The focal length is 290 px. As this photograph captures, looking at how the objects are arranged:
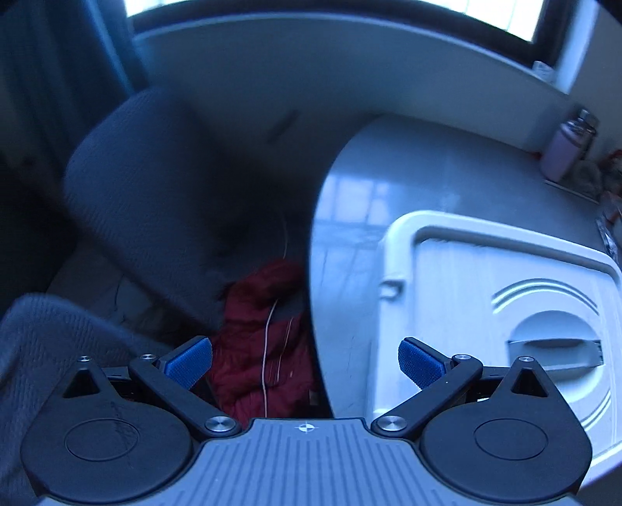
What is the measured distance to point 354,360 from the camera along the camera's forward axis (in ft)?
1.176

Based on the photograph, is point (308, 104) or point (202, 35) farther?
point (308, 104)

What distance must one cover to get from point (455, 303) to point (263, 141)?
0.709 meters

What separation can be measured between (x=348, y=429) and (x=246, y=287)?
62.5cm

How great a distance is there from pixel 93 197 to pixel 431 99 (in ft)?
2.477

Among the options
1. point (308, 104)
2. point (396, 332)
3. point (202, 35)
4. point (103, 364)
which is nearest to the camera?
point (396, 332)

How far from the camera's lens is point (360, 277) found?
41.9 centimetres

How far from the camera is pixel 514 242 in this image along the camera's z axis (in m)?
0.242

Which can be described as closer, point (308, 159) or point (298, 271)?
point (298, 271)

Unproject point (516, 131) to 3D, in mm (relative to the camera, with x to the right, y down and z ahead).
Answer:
(573, -380, 579)

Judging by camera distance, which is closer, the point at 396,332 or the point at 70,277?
the point at 396,332

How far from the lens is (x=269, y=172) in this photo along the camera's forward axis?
33.64 inches

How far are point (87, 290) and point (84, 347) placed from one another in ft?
1.612

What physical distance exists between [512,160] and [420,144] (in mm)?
300

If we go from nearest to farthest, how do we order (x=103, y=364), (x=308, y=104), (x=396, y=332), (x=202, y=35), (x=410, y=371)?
(x=410, y=371), (x=396, y=332), (x=103, y=364), (x=202, y=35), (x=308, y=104)

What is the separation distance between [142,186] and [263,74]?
382mm

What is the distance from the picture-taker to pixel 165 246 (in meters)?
0.550

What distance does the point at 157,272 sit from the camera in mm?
530

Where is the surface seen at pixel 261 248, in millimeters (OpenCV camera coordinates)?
(-124, -58, 766)

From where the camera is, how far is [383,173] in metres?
0.530

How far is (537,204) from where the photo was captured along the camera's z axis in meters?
0.531

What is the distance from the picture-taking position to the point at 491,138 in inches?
24.69

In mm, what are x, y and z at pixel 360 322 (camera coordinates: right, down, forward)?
(70, 70, 385)
